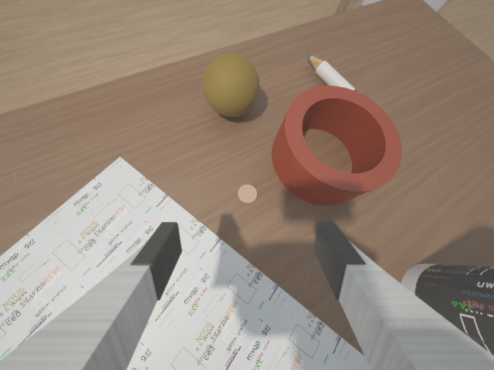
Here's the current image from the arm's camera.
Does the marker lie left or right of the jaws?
right

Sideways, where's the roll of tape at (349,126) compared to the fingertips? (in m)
right: 0.107 m

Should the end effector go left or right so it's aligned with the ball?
left

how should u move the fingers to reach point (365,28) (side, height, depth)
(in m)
right: 0.181 m, up: 0.180 m, forward: 0.280 m

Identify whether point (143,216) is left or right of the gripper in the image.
left

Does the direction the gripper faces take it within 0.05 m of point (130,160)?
no

